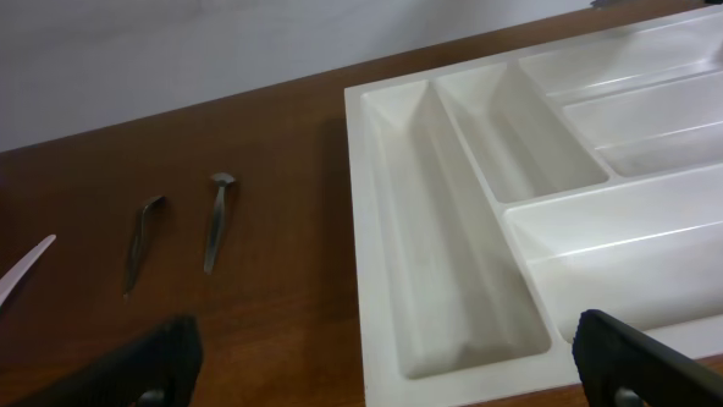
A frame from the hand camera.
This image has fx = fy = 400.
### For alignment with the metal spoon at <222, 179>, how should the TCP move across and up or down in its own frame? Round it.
It's 0.18 metres to the left and 0.10 metres down in the gripper's frame.

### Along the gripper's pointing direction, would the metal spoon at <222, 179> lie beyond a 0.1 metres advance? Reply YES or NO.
YES

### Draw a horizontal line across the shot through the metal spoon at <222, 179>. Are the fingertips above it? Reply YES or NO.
NO.

